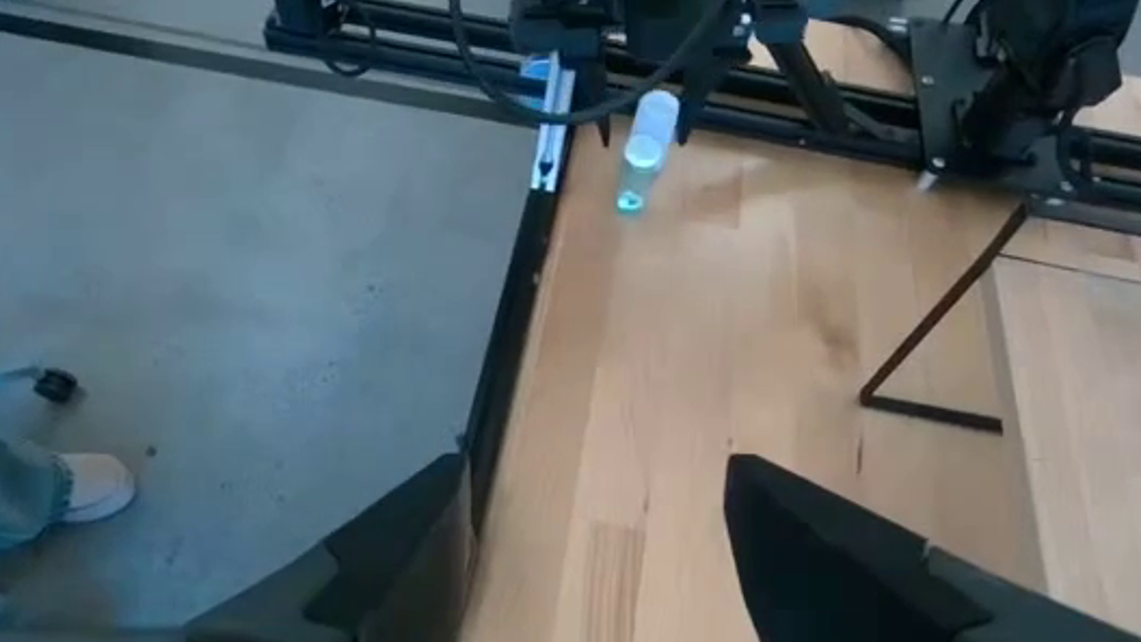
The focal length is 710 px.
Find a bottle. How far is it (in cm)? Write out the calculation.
Pixel: (649, 137)
Endpoints: (628, 213), (664, 91)
Size in pixels = sqrt((664 - 628)^2 + (213 - 91)^2) = 127 px
Actual size ≈ 9.5 cm
Distance from the camera = focal length * actual size / size in pixels = 710 * 9.5 / 127 = 53.1 cm
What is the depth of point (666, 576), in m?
0.42
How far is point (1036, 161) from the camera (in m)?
0.58
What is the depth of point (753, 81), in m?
0.62
